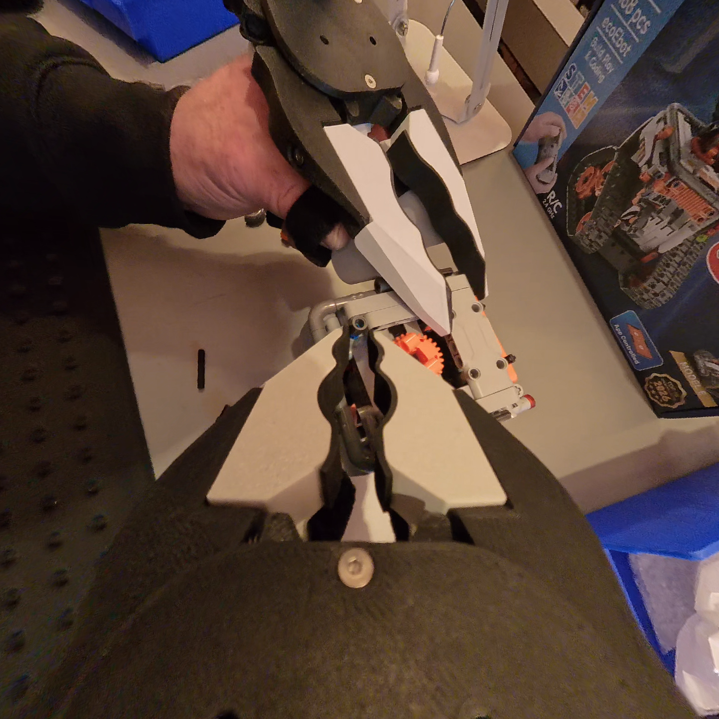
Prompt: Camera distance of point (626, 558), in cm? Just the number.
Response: 23.0

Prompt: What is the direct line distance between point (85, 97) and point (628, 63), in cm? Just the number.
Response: 35.5

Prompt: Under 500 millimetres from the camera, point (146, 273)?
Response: Yes

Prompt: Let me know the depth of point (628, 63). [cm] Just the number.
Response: 22.4

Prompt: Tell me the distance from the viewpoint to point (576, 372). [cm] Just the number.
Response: 27.7

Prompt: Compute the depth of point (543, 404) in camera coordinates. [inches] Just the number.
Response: 10.4

